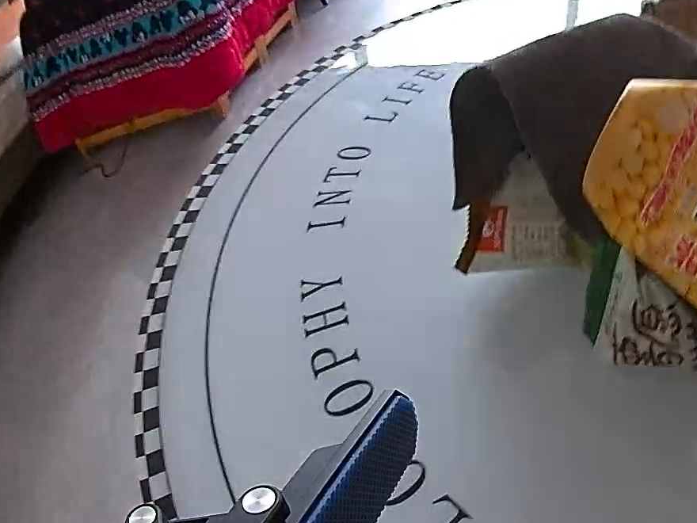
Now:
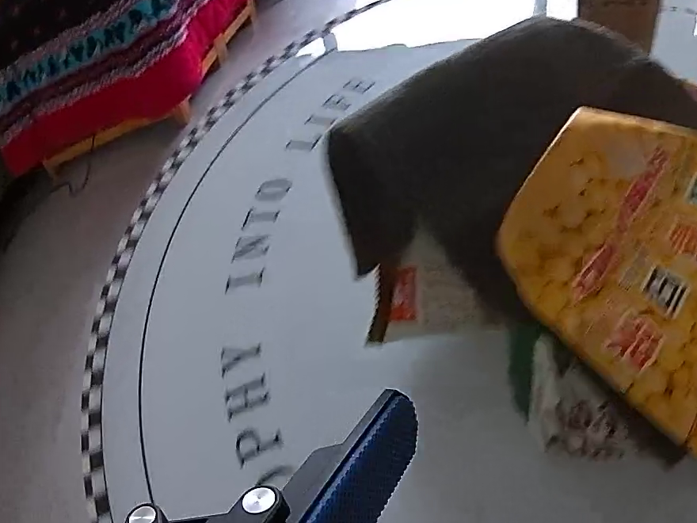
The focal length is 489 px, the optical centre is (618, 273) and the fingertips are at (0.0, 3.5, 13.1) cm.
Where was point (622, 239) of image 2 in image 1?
[675, 179]
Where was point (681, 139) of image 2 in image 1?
out of view
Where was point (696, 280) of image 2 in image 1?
out of view
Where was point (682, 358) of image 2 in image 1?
out of view
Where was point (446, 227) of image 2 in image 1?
[547, 160]
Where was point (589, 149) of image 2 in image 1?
[642, 113]
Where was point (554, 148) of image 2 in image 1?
[615, 113]
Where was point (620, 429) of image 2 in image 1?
[683, 328]
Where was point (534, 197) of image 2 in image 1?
[604, 153]
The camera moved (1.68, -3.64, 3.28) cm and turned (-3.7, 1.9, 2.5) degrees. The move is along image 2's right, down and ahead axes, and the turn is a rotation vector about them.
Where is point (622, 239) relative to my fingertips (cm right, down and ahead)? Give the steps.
In image 1: (675, 179)
Lens distortion: small
Corrected for the turn = (675, 179) rotated by (3.7, -1.9, -2.5) degrees = (654, 144)
Shift in y = 144 - 239 = -95 px
Pixels from centre = 144 - 273 = -129 px
Depth = (focal length * move down - pixels from centre * move ahead) / shift = (489 * (-3.64) - (-129) * 3.28) / (-95) = (-1779.96 - (-423.12)) / (-95) = -1356.84 / (-95) = 14.3 cm
Right of the camera = (x - centre x) * depth / focal length = (622 - 618) * 14.3 / 489 = 0.1 cm
Down from the camera = (y - centre y) * depth / focal length = (239 - 273) * 14.3 / 489 = -1.0 cm
Offset = (right, down, depth) - fingertips = (0.1, -1.0, 14.3) - (0.0, 3.5, 13.1) = (0.1, -4.5, 1.2) cm
Between the fingers? no
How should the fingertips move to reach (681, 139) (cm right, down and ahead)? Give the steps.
In image 1: out of view, so can't triangulate
Depth ≈ 14.8 cm
Right of the camera ≈ 2.0 cm
Down from the camera ≈ -4.2 cm
Offset = (right, down, depth) - fingertips = (2.0, -4.2, 14.8) - (0.0, 3.5, 13.1) = (2.0, -7.7, 1.7) cm
Between the fingers? no
